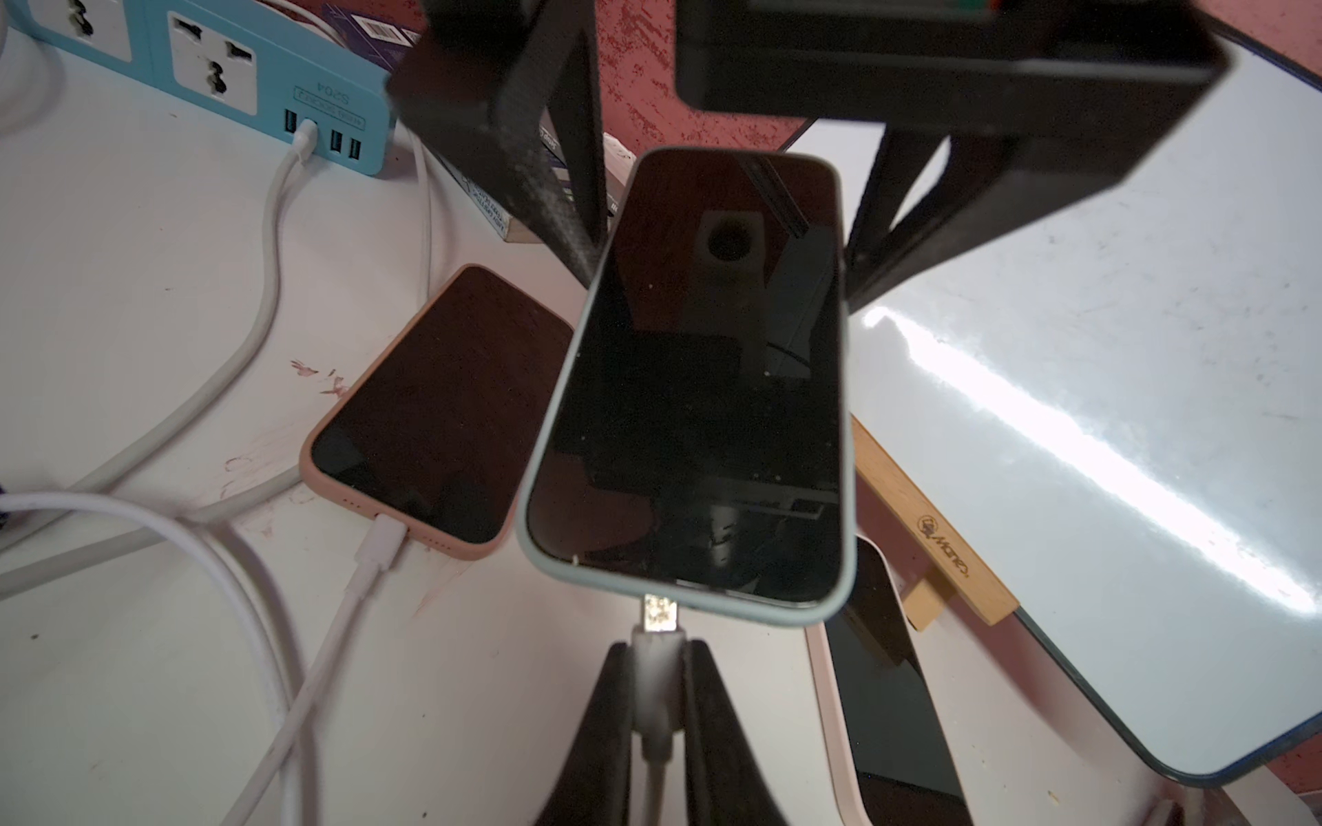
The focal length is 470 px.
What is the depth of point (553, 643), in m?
0.171
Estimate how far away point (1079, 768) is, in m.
0.288
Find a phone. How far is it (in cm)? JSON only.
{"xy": [690, 486], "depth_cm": 10.1}
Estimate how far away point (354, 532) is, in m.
0.160
